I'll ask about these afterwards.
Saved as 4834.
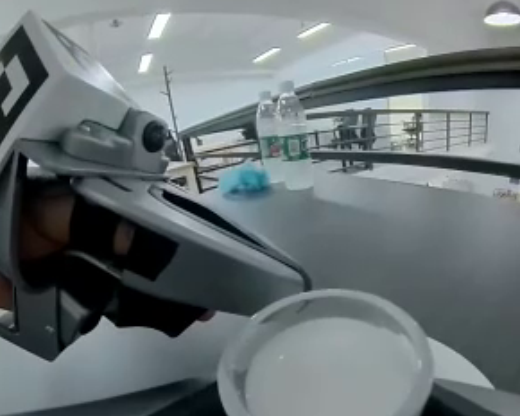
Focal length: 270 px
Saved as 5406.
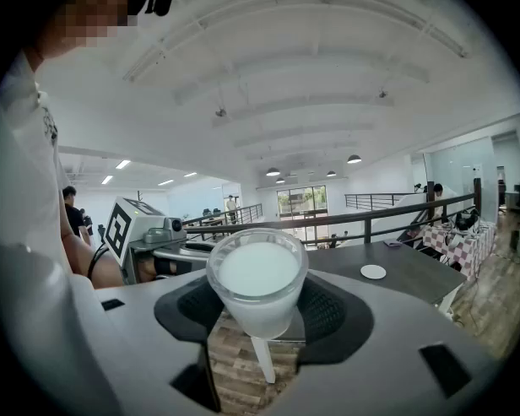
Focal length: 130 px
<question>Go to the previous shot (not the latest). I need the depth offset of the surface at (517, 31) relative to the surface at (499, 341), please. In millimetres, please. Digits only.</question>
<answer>3548</answer>
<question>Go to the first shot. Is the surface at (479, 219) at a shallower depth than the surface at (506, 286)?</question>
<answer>no</answer>
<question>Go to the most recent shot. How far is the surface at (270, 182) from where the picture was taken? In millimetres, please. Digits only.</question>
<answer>7977</answer>
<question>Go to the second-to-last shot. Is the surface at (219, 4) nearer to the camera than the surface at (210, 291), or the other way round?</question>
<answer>surface at (210, 291)</answer>
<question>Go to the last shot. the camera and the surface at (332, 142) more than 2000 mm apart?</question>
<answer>yes</answer>
